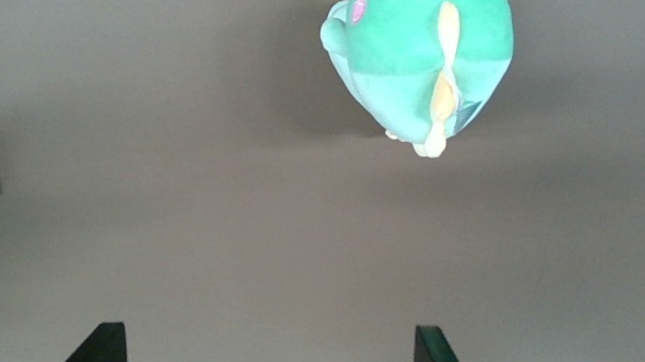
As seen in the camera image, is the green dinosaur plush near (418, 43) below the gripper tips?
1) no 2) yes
1
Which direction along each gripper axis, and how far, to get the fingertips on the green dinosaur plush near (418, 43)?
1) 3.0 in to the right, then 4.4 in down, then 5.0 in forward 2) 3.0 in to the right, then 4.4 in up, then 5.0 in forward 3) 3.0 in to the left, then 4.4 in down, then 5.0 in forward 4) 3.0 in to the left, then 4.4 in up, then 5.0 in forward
2
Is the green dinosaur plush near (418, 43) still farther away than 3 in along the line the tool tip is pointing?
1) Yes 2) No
1
